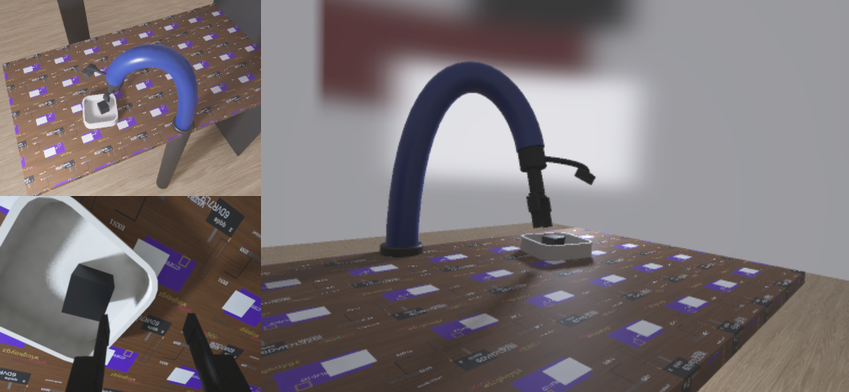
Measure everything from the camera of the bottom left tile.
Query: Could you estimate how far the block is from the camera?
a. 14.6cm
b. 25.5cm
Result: a. 14.6cm
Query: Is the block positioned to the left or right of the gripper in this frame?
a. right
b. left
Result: b. left
